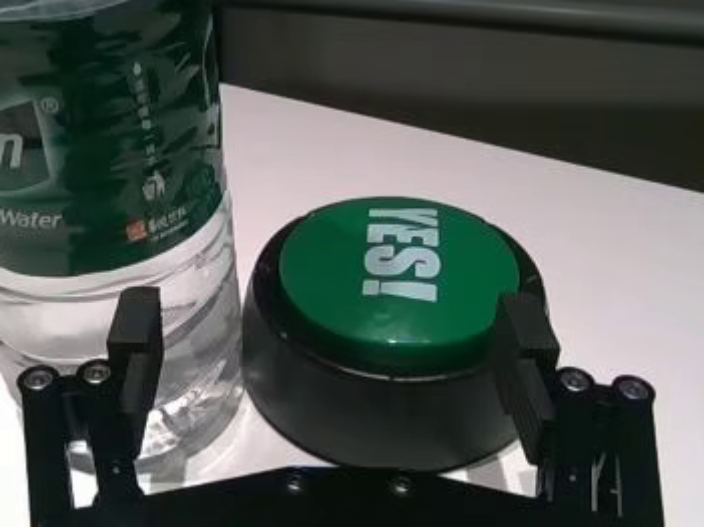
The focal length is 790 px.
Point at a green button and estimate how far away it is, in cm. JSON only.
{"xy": [398, 277], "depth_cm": 21.2}
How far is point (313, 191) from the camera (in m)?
0.321
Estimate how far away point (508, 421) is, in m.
0.206
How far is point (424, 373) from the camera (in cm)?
19.2
